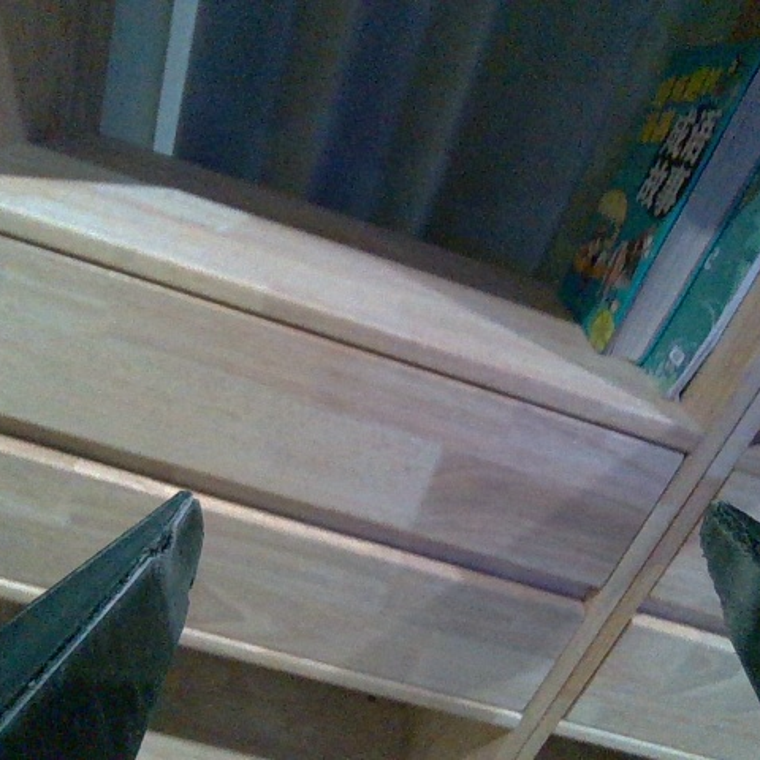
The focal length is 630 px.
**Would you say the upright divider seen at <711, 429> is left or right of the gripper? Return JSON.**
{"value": "right"}

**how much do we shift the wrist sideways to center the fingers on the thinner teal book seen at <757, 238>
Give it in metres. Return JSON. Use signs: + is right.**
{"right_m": 0.241}

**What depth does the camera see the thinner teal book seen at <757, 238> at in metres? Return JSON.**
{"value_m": 0.426}

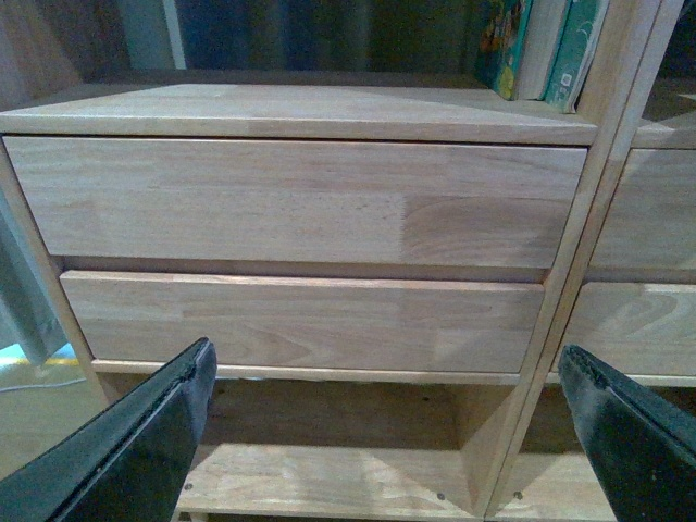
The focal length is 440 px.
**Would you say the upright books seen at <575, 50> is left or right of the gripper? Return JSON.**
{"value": "right"}

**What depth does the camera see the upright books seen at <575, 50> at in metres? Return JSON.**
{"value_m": 0.403}

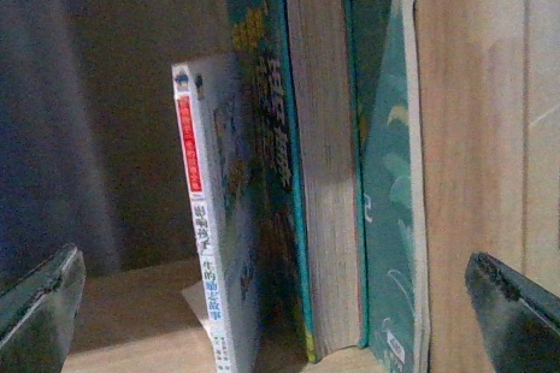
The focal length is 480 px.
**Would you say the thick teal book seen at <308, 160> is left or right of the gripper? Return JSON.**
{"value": "right"}

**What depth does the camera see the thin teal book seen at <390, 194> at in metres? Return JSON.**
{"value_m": 0.257}

